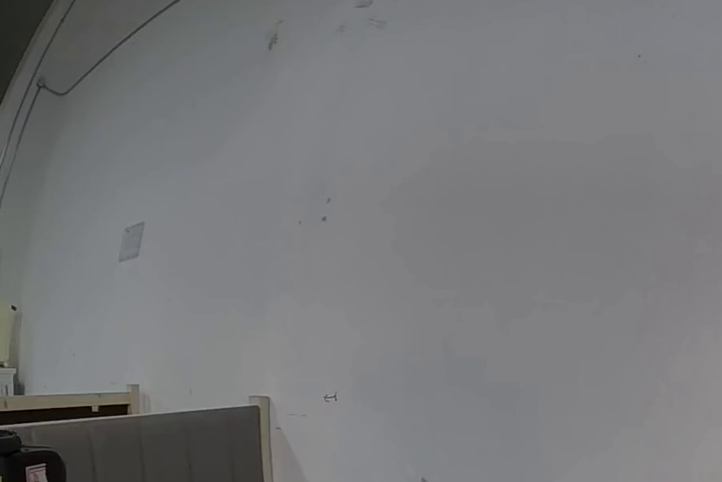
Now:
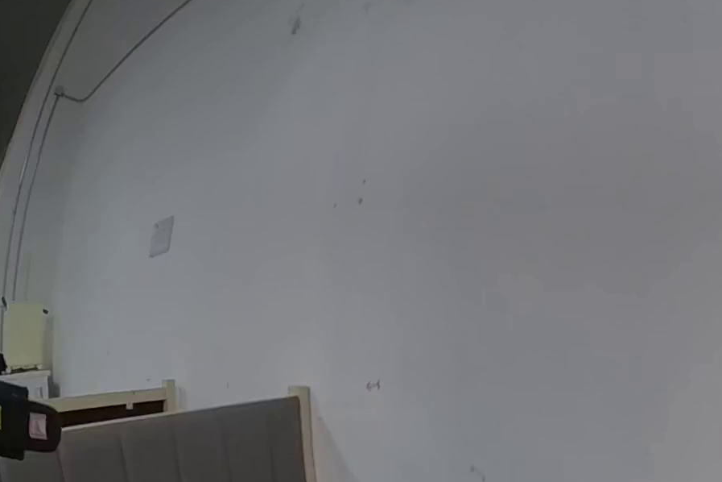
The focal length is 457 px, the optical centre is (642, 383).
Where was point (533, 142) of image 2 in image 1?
[489, 167]
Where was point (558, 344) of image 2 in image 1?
[506, 361]
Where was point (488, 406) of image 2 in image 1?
[439, 420]
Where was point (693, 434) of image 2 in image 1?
[633, 449]
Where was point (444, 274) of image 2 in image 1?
[401, 292]
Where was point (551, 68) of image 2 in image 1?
[510, 97]
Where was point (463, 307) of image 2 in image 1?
[417, 324]
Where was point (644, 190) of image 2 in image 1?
[591, 217]
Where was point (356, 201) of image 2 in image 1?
[320, 217]
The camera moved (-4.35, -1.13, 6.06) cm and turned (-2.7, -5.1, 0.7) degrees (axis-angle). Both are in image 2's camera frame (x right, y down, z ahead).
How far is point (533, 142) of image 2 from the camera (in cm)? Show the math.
Match in image 1: (489, 167)
Lens distortion: too large to triangulate
Estimated depth ≈ 108.8 cm
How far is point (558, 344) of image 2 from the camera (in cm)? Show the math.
Match in image 1: (506, 361)
Lens distortion: small
Corrected for the turn = (506, 361) rotated by (2.7, 5.1, -0.7) degrees = (549, 341)
Shift in x = 549 − 558 = -9 px, too small to triangulate
Estimated depth ≈ 112.1 cm
